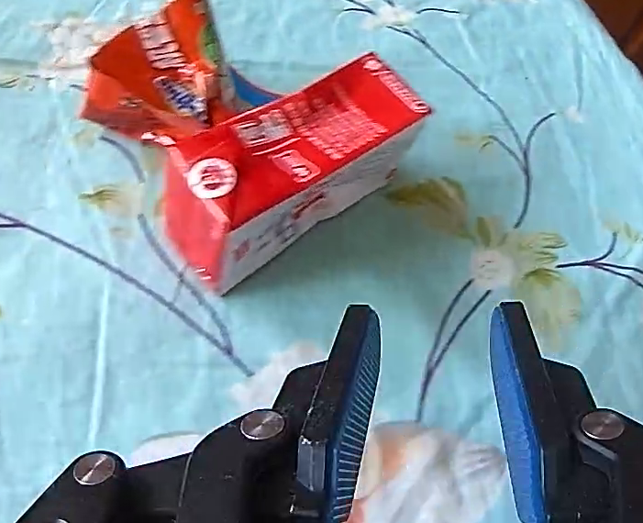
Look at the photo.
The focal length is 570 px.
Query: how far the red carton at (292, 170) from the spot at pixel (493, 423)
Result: roughly 10.6 centimeters
